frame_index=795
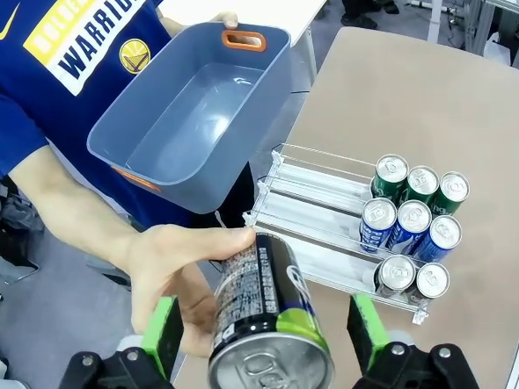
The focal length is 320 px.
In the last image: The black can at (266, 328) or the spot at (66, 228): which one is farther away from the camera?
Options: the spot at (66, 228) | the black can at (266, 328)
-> the spot at (66, 228)
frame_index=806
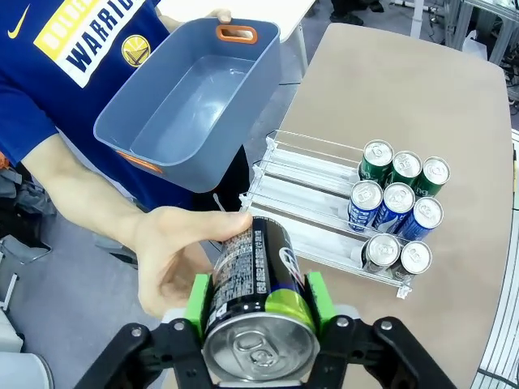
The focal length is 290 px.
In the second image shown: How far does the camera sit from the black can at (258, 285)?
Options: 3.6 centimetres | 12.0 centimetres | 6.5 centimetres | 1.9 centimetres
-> 12.0 centimetres
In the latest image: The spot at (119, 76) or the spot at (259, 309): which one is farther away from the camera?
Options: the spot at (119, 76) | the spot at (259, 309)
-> the spot at (119, 76)
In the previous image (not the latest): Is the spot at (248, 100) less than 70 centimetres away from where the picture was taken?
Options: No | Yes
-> Yes
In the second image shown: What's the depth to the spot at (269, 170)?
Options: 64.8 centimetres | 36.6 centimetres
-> 64.8 centimetres
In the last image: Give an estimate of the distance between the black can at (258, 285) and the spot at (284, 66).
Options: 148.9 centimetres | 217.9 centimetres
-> 217.9 centimetres
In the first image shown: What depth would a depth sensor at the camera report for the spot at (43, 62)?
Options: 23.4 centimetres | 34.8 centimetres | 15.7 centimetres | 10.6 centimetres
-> 34.8 centimetres
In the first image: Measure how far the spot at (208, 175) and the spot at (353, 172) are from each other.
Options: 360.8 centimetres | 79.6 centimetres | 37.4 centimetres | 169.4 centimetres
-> 37.4 centimetres
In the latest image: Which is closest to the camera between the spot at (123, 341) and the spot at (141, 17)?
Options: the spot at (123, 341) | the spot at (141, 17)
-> the spot at (123, 341)
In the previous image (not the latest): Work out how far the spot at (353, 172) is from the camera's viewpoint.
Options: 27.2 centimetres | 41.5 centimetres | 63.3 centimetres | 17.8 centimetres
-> 63.3 centimetres
